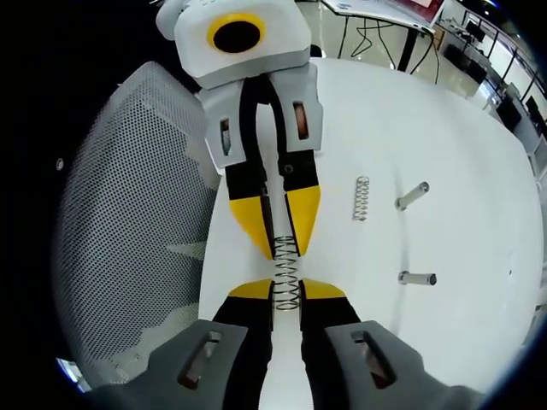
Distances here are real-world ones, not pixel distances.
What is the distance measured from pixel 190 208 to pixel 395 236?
25.8 centimetres

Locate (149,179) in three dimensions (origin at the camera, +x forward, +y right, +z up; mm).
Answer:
(166, -149, 25)

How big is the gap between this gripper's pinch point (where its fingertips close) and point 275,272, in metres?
0.060

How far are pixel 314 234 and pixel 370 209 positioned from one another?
74 mm

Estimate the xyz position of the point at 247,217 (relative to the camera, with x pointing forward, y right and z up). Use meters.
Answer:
(0.114, -0.021, -0.010)

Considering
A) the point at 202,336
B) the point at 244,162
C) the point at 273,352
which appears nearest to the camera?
the point at 202,336

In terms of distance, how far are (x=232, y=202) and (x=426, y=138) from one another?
0.316 m

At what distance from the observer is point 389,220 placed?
0.609 ft

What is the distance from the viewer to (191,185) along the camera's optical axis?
21.9 cm

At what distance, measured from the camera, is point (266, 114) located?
0.264 meters

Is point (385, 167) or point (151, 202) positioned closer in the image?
point (151, 202)

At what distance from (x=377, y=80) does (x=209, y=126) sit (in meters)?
0.365

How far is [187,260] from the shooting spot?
20.9 centimetres

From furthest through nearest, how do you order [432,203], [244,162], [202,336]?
[432,203] > [244,162] > [202,336]

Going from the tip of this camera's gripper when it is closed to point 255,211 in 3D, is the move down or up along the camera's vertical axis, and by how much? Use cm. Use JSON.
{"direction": "up", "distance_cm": 5.6}

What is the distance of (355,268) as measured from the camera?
173mm

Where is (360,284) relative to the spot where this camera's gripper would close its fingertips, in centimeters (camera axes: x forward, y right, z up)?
(4.1, 8.2, -2.6)

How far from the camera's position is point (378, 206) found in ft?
0.634

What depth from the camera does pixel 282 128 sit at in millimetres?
107

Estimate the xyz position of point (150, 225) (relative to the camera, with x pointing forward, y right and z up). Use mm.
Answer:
(167, -148, -26)

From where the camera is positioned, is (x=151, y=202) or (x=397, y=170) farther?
(x=397, y=170)

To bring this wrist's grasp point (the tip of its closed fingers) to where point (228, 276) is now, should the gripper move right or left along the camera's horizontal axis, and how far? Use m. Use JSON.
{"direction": "left", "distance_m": 0.063}

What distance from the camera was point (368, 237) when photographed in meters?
0.183

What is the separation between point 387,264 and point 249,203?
0.165 metres

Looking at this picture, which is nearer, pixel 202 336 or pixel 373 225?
pixel 202 336

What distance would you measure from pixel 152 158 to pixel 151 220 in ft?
0.235

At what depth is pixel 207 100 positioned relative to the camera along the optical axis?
10.3 centimetres
